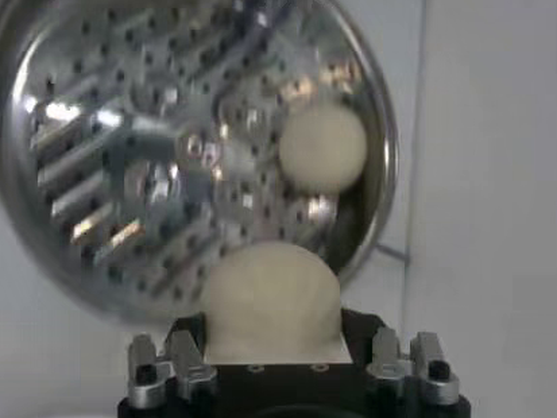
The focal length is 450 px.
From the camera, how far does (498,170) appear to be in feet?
1.77

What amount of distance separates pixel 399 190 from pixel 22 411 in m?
0.52

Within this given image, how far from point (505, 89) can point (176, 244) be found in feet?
1.48

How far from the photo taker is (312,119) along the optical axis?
380 mm

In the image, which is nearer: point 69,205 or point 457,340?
point 69,205

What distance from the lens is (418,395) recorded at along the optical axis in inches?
5.98

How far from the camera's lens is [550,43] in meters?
0.52

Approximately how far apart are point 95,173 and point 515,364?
439 mm

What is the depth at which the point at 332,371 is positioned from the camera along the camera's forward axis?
15.7 centimetres

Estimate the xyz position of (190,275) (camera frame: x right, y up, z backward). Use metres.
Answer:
(-0.070, -0.053, -0.346)

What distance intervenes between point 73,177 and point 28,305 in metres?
0.18

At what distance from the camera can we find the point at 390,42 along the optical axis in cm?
68.4

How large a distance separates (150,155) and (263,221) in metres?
0.11

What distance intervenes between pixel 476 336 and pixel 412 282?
120 millimetres

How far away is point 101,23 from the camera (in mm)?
350

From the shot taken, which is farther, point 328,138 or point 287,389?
point 328,138

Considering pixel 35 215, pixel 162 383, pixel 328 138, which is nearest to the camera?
pixel 162 383

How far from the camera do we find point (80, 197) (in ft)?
1.05

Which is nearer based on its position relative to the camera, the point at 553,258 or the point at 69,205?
the point at 69,205

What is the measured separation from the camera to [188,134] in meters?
0.36

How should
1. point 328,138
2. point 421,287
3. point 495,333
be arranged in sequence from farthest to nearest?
point 421,287 → point 495,333 → point 328,138

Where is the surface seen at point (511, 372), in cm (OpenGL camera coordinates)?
(23.6, -16.6, -45.5)

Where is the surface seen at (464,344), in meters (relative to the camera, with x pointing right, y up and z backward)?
(0.210, -0.154, -0.508)
